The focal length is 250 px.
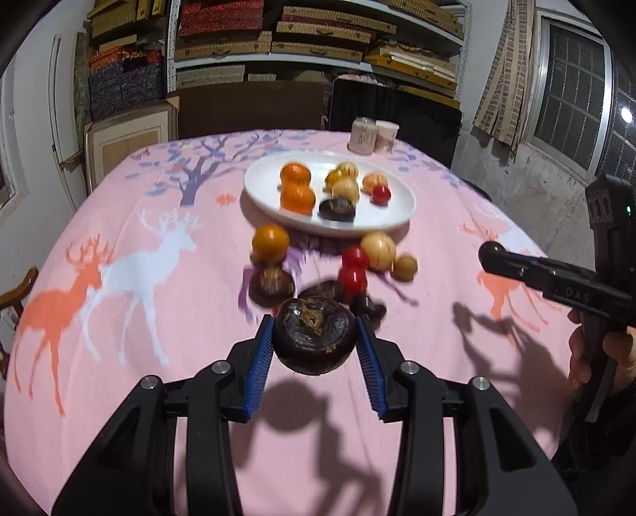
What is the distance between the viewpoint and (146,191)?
34.8 centimetres

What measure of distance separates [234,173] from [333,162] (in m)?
0.19

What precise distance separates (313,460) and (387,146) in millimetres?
671

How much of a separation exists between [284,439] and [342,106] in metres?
1.46

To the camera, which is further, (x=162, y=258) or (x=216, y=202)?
(x=216, y=202)

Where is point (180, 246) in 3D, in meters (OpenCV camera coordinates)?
(-0.160, -0.018, 0.261)

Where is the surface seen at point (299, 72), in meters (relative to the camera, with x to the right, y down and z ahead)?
(-0.089, -1.136, 1.139)

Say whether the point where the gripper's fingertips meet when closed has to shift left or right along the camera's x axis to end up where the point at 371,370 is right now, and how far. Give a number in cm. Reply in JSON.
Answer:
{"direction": "right", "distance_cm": 2.1}

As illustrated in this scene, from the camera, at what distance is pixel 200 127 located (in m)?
1.11

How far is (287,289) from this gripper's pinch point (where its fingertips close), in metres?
0.09

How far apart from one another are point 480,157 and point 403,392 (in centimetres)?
191.2

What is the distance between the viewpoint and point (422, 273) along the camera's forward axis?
273 millimetres

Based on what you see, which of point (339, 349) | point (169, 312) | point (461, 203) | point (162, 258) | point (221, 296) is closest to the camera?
point (339, 349)

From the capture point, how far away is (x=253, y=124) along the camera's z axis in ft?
3.95

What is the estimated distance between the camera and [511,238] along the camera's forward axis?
36.5 cm

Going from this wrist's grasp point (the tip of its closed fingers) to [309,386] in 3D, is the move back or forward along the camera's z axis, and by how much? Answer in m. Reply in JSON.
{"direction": "forward", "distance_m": 0.036}

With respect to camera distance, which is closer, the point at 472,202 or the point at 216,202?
the point at 216,202

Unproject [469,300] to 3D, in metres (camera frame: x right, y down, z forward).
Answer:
(0.183, 0.046, 0.245)

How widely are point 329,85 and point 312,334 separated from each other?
1.50m

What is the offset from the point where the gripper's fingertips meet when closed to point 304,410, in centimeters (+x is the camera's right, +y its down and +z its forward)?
(-0.7, 7.2, 2.1)

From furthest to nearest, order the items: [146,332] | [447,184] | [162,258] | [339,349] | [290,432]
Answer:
[447,184], [162,258], [146,332], [290,432], [339,349]

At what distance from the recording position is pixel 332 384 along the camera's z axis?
0.556 feet

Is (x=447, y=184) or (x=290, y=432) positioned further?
(x=447, y=184)

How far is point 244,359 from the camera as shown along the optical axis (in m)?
0.08

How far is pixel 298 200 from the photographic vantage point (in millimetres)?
291

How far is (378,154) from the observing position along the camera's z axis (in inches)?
23.36

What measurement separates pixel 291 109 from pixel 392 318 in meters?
1.37
